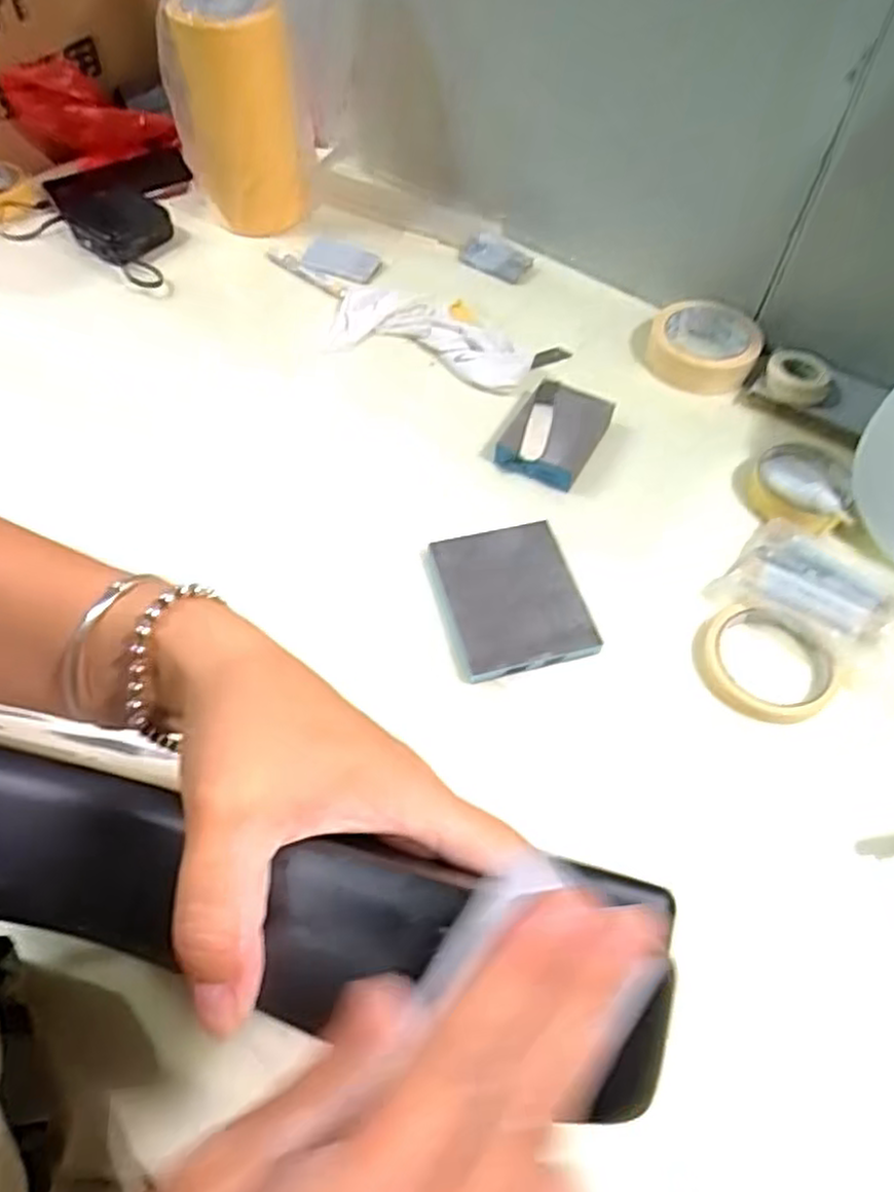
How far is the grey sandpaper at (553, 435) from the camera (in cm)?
63.0
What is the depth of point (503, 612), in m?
0.532
